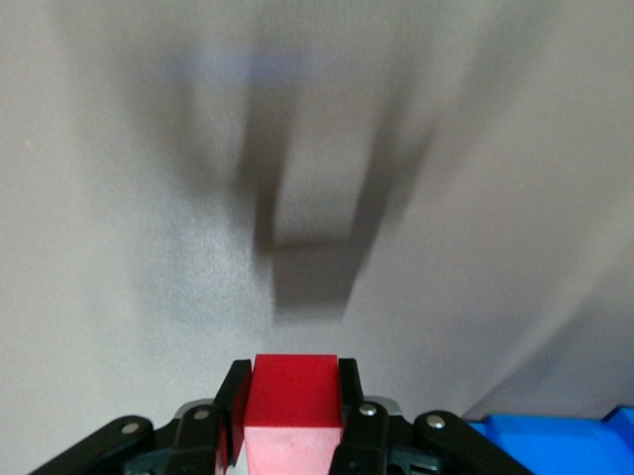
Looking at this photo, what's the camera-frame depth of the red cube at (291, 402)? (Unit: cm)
13.8 centimetres

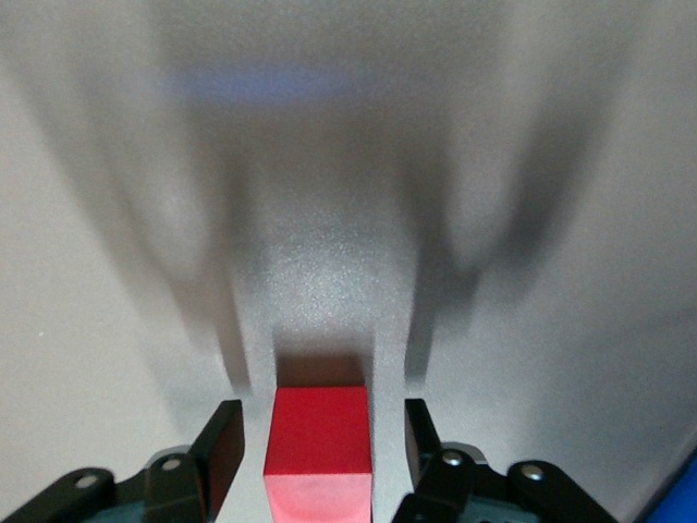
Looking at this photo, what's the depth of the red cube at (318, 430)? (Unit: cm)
14.2 centimetres

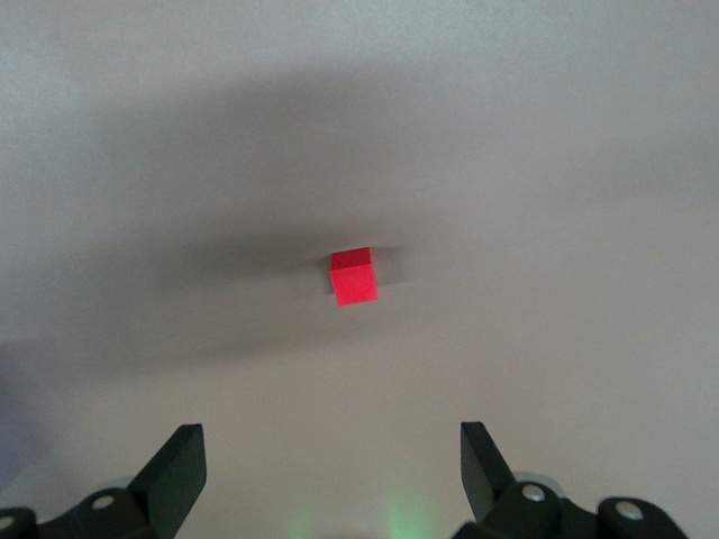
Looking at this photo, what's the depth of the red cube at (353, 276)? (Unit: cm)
36.0 centimetres

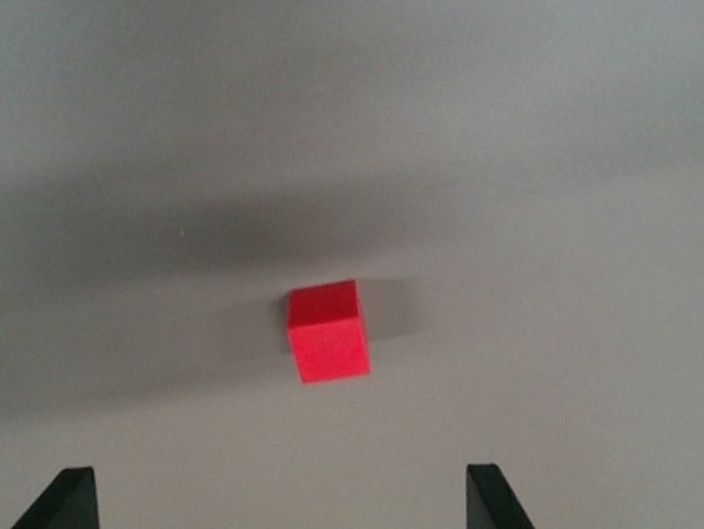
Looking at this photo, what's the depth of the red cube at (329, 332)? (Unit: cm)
29.8 centimetres

